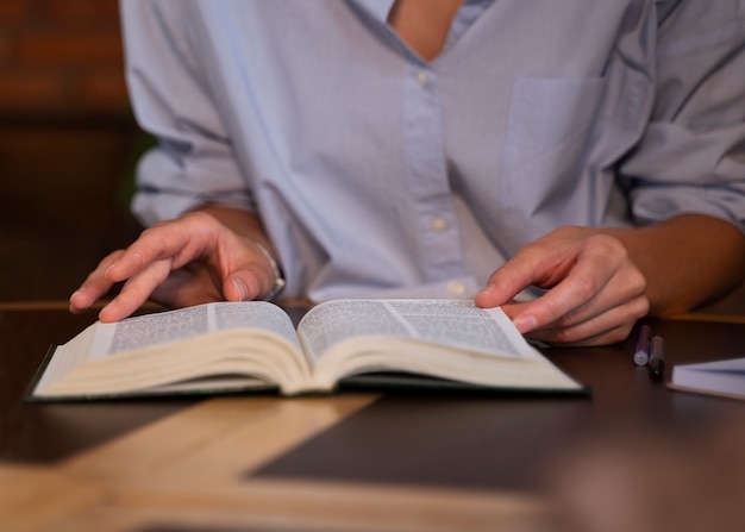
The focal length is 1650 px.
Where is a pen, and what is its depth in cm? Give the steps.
Location: (657, 357)
Edge pixels: (656, 377), (657, 336)
Size in pixels = sqrt((657 - 656)^2 + (377 - 336)^2) = 41 px
Actual size: about 2.6 cm
Depth = focal length * actual size / size in pixels = 1650 * 2.6 / 41 = 104.6 cm
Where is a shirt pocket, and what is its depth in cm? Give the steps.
Location: (549, 143)
Edge pixels: (527, 214), (567, 79)
Size in pixels = sqrt((567 - 527)^2 + (214 - 79)^2) = 141 px
Actual size: about 11.9 cm
Depth = focal length * actual size / size in pixels = 1650 * 11.9 / 141 = 139.3 cm
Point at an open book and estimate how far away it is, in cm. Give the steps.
Location: (299, 352)
Edge pixels: (42, 367), (580, 386)
Size in pixels = sqrt((580 - 42)^2 + (386 - 367)^2) = 538 px
Actual size: about 31.0 cm
Depth = focal length * actual size / size in pixels = 1650 * 31.0 / 538 = 95.1 cm
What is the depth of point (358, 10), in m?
1.384
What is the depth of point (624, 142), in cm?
142.2
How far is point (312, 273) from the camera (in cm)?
148.2
